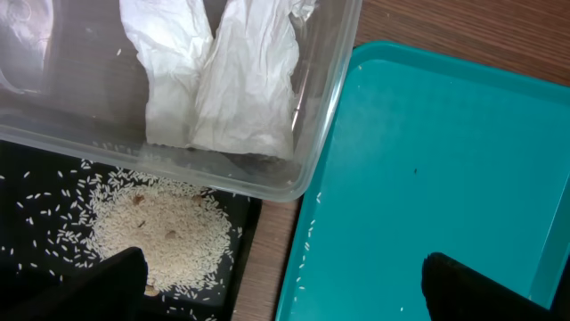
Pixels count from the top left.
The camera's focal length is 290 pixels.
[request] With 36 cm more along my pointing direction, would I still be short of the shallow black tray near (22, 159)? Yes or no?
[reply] No.
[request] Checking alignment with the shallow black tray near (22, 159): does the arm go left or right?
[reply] Left.
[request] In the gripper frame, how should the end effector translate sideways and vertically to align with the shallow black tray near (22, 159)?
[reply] Left: 25.4 cm; down: 4.8 cm.
